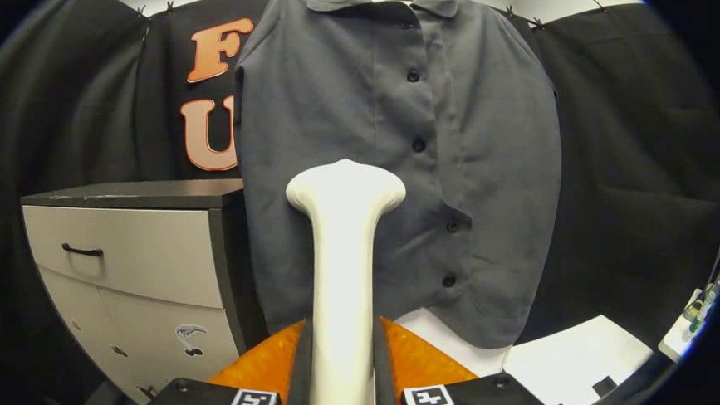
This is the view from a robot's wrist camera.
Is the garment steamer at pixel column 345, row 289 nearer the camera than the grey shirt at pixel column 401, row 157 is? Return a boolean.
True

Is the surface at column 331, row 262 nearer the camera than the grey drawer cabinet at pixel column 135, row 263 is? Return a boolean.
True

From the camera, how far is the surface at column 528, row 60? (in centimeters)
29.2 cm.

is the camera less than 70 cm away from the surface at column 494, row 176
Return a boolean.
True

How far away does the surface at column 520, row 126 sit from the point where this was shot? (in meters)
0.301 m.

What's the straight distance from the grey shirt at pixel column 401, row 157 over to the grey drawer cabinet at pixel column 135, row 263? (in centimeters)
40.1 cm.

